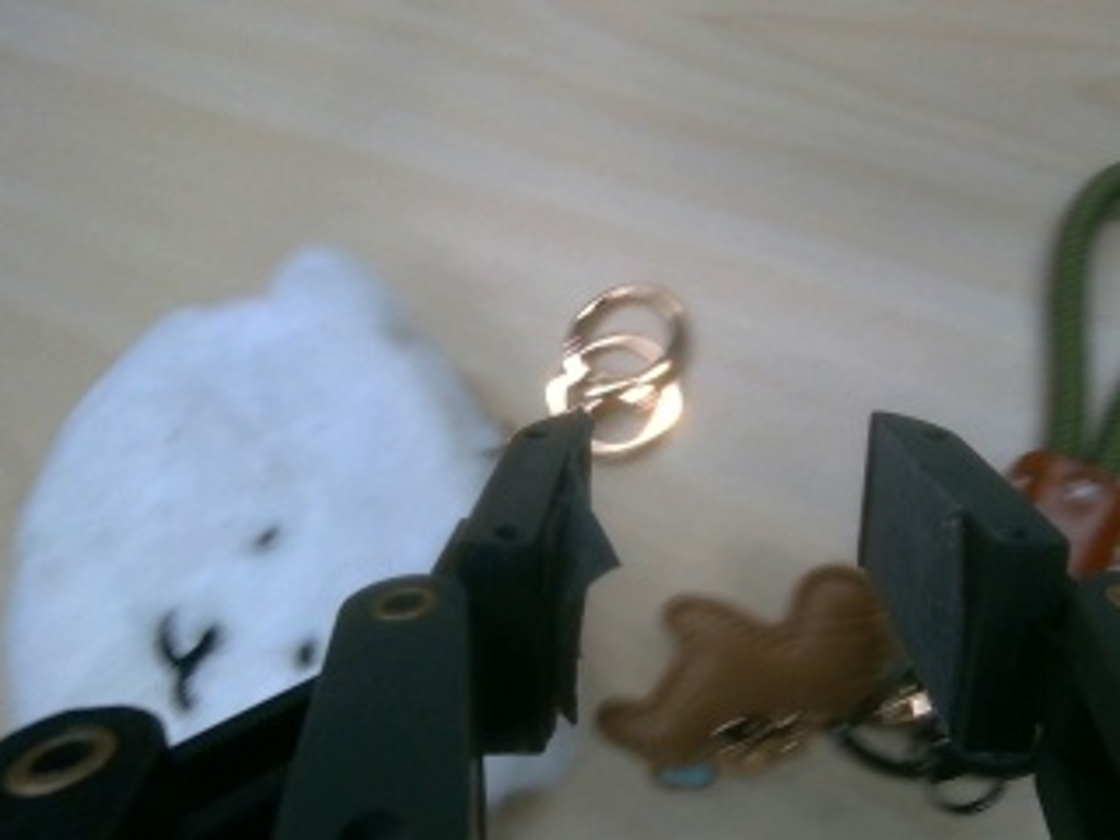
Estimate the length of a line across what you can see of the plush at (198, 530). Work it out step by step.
Physical size ≈ 12.6 cm
Opposite edges: (7, 705), (416, 333)
Size in pixels = √((416 − 7)² + (705 − 333)²) = 553 px
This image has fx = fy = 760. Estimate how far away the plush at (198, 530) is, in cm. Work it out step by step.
Depth = focal length × physical size / size in pixels = 760 × 12.6 / 553 = 17.3 cm
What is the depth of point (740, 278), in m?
0.180
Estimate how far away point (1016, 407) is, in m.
0.157
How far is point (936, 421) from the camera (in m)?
0.161
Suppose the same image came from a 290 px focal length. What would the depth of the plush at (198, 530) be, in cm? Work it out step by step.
Depth = focal length × physical size / size in pixels = 290 × 12.6 / 553 = 6.6 cm
